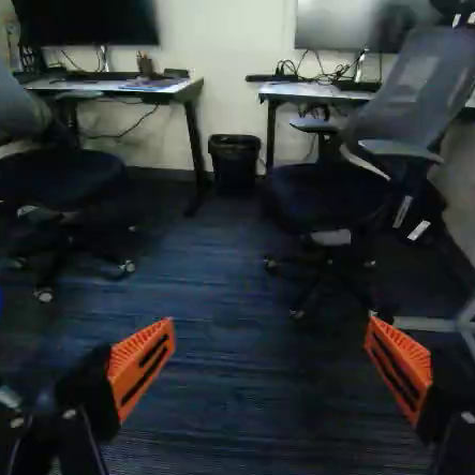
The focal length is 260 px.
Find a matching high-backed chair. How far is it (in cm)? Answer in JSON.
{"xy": [411, 95], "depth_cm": 84.7}
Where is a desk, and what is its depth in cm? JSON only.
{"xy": [116, 87], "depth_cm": 130.3}
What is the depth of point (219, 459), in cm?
78.8
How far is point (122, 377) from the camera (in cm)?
12.6
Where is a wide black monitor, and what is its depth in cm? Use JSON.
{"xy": [90, 20], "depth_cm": 142.1}
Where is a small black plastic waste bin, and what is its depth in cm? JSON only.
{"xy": [236, 162], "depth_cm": 186.5}
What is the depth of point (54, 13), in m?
1.389
